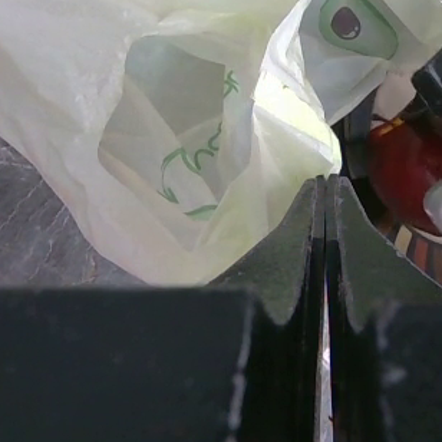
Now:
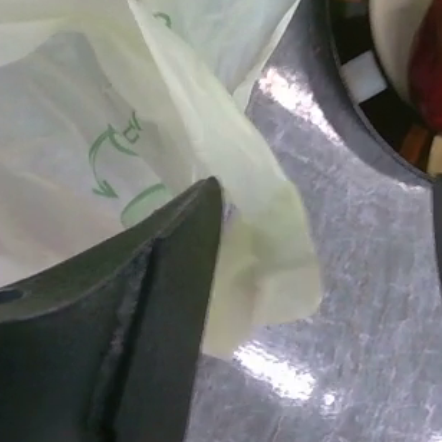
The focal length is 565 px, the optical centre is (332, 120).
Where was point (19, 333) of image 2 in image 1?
on the gripper
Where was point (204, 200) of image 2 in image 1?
on the gripper
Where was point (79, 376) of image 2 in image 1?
on the gripper
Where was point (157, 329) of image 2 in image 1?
on the gripper
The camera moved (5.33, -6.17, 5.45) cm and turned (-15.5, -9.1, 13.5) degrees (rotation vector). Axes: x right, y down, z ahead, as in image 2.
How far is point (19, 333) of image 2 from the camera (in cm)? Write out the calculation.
Same point in image 1: it moves with the camera, so can't triangulate
Depth by eye ≈ 5.3 cm
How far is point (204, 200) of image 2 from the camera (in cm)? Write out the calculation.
Same point in image 1: it moves with the camera, so can't triangulate
Depth by eye ≈ 12.7 cm
